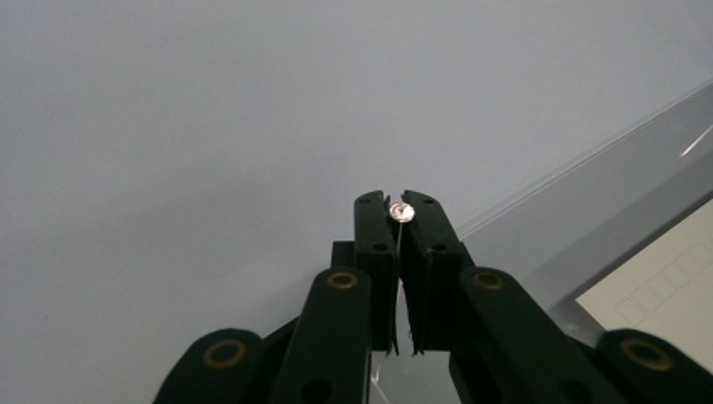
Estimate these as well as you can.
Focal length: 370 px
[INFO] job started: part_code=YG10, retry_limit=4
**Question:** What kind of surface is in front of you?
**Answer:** A plain, pale grey surface

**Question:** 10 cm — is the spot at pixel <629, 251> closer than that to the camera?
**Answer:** no

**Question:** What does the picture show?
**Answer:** Your black two-fingered gripper is holding a small shiny metal object above a pale surface, with a clear sheet or tray and a cream-coloured card at the right.

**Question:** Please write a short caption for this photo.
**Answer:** A black robot gripper pinches a small shiny metal piece over a pale surface.

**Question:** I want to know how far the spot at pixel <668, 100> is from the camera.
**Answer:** 22.8 cm

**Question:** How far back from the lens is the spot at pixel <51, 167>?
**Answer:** 13.0 cm

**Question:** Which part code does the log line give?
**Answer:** The log line gives the part code YG10.

